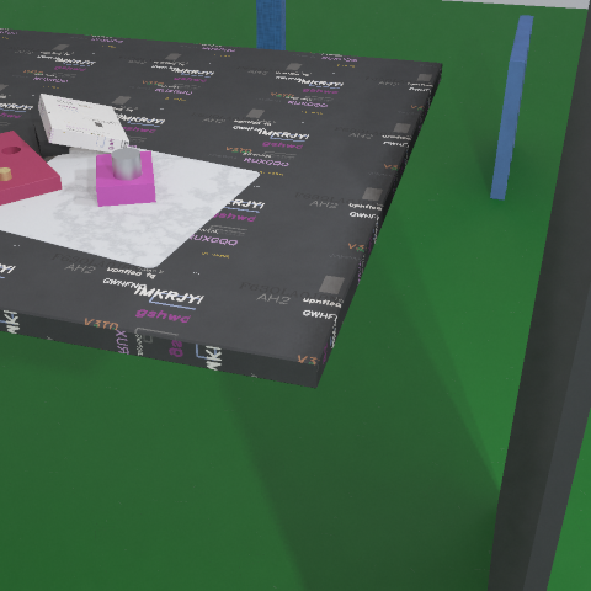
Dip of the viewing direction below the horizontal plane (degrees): 33°
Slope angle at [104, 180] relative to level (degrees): 1°
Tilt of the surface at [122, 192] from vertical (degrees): 0°
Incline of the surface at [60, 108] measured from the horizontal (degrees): 18°
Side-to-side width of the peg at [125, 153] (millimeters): 34 mm
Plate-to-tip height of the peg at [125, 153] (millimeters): 26 mm
